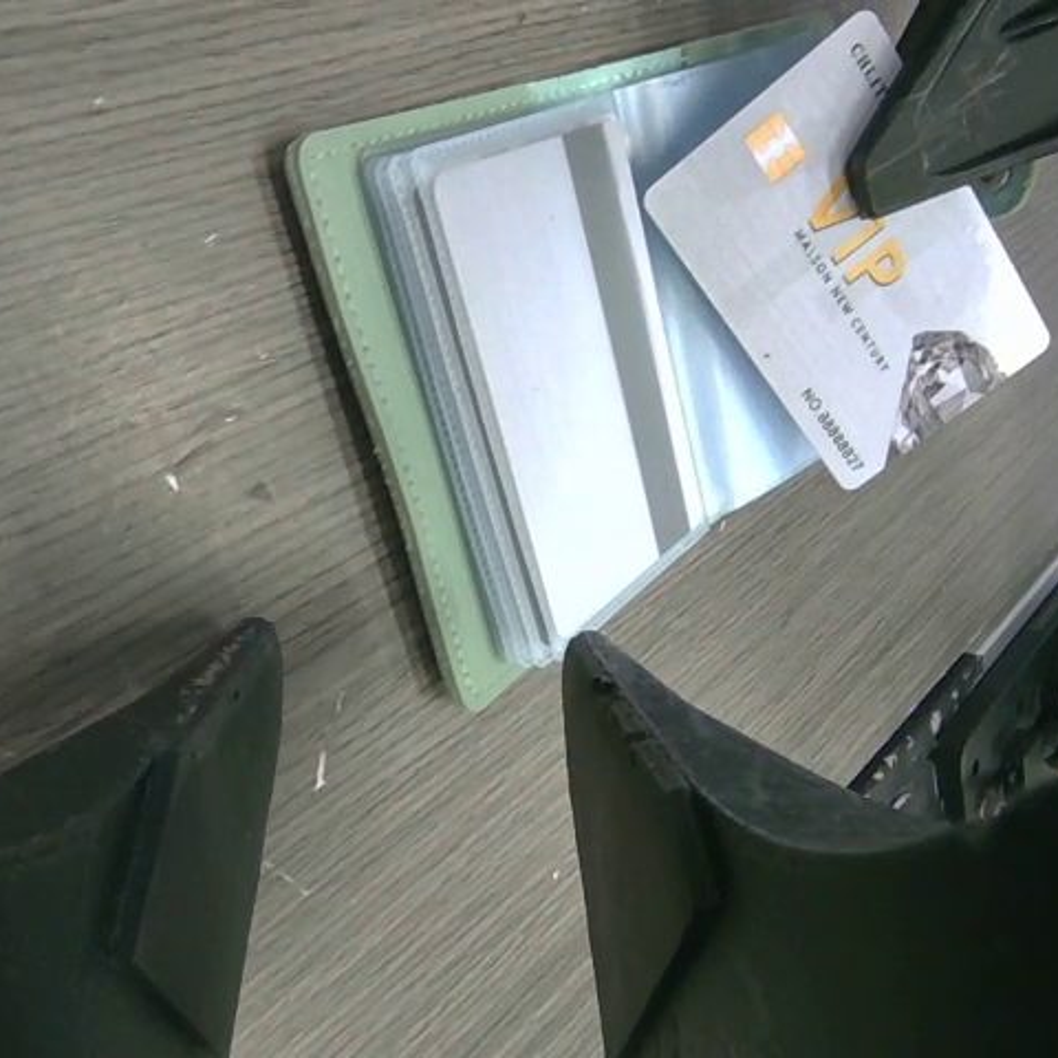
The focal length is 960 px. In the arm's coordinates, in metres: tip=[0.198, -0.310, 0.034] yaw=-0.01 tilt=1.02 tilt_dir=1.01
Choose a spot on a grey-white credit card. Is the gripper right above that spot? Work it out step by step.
Grey-white credit card: pixel (878, 314)
Where the gripper would land: (339, 631)
Error right in the image: about 0.108 m
Error up in the image: about 0.061 m
Image right, in the arm's axes = (cos(yaw), sin(yaw)) = (cos(-0.01), sin(-0.01)) = (1.000, -0.010)
Image up, in the arm's axes = (-sin(yaw), cos(yaw)) = (0.010, 1.000)
Move = error right * image right + error up * image up = 0.108 * (1.000, -0.010) + 0.061 * (0.010, 1.000) = (0.109, 0.060) m
Goal = tip + move = (0.198, -0.310) + (0.109, 0.060) = (0.307, -0.250) m
Length of the move = sqrt(0.109^2 + 0.060^2) = 0.124 m
Lined up (within 0.02 m)? 0.124 >= 0.02, so no
